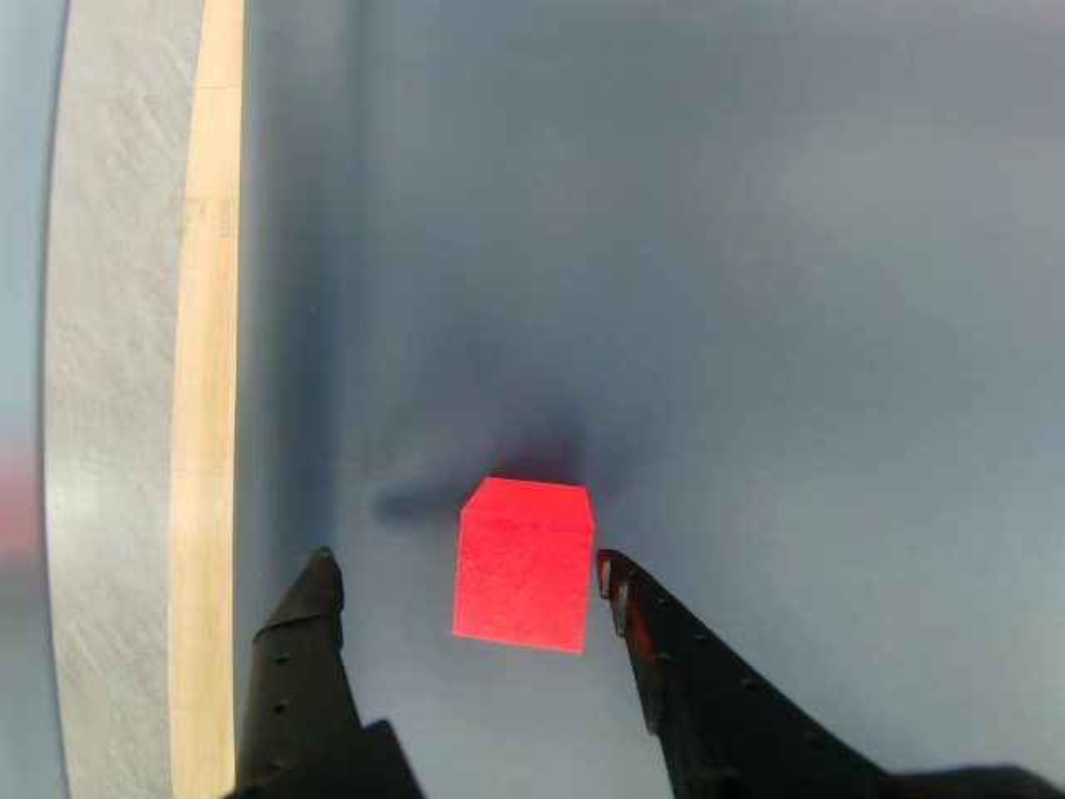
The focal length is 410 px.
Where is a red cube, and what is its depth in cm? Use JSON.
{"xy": [523, 561], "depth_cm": 11.2}
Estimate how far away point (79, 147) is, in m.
0.15
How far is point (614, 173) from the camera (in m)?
0.14
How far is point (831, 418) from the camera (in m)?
0.15
